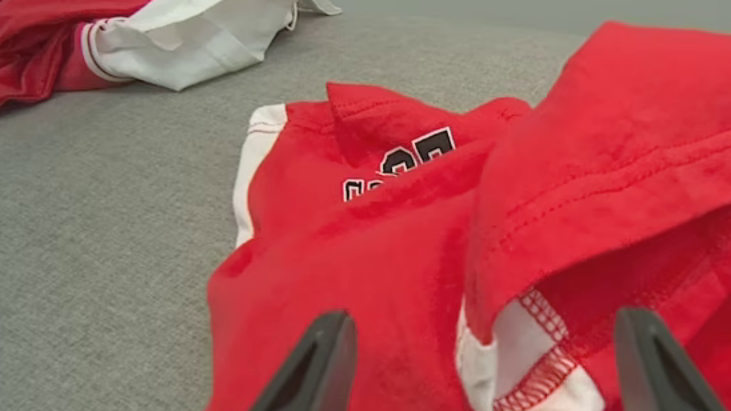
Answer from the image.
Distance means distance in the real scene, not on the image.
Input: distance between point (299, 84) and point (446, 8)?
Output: 40.5 cm
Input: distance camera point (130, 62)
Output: 36.1 cm
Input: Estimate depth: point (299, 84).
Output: 34.7 cm
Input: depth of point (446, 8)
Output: 70.6 cm
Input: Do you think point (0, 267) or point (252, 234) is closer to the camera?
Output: point (252, 234)
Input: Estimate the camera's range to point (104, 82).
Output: 38.1 cm
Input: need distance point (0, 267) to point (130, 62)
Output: 13.9 cm
